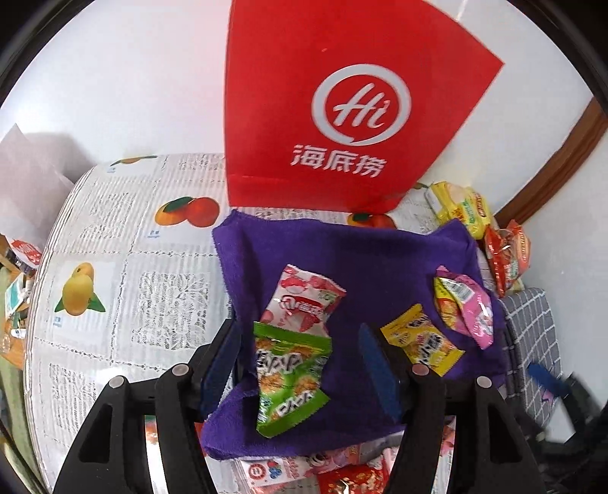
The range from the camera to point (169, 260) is 220 millimetres.
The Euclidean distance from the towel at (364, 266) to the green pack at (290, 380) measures 156 millimetres.
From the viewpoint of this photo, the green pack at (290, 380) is 148 millimetres away.
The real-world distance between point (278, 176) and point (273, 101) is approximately 88 millimetres.
